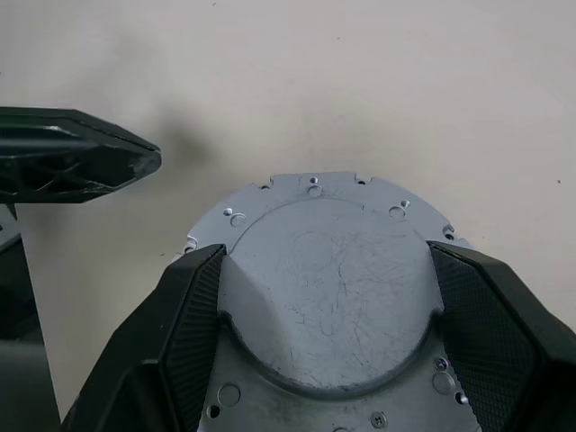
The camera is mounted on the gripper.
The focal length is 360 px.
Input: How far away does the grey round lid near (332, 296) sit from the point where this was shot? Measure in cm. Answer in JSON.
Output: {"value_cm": 8.9}
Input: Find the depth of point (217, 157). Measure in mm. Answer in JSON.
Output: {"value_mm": 183}
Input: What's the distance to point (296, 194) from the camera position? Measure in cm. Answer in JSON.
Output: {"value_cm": 11.1}
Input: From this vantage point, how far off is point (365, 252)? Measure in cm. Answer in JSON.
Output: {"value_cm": 9.6}
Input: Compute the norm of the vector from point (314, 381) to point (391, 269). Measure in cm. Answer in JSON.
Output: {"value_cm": 3.4}
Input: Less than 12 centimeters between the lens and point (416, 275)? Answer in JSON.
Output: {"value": true}
